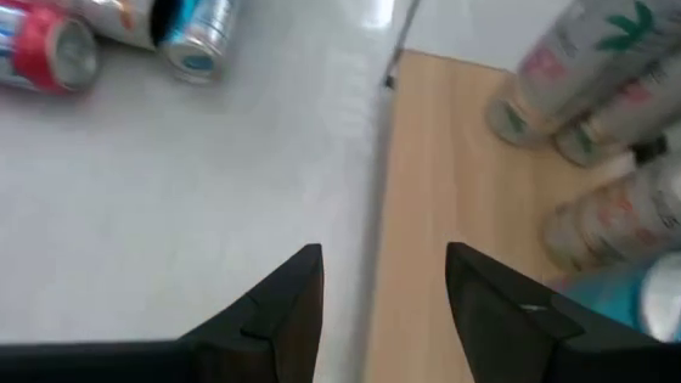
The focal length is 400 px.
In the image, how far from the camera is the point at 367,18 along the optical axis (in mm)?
414

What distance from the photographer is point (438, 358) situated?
25.9 centimetres

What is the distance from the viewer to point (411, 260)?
0.915 feet

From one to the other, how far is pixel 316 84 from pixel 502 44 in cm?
21.3

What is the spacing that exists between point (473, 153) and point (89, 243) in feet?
1.003

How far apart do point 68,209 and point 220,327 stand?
31.1 centimetres

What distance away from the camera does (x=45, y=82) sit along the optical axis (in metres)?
0.300

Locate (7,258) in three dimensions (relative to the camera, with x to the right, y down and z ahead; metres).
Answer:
(-0.243, 0.049, 0.289)

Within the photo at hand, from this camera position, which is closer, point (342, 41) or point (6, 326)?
point (6, 326)

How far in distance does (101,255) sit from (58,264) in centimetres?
2.9

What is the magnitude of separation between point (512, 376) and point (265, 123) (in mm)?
315

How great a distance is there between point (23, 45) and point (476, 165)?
1.124ft

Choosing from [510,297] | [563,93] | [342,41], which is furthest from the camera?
[342,41]

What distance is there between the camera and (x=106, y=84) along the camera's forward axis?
348 millimetres

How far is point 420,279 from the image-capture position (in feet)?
0.903

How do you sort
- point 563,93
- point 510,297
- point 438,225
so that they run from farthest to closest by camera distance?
point 438,225 → point 563,93 → point 510,297

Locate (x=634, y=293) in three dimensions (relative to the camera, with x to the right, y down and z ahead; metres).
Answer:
(0.116, 0.040, 0.151)

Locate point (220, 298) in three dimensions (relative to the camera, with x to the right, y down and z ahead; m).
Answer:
(-0.091, 0.081, 0.299)

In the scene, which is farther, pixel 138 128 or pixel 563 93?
pixel 138 128

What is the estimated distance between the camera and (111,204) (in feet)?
1.024

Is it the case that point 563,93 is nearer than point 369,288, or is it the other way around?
point 563,93

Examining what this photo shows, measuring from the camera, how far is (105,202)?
312 mm

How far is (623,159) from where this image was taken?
0.327 m
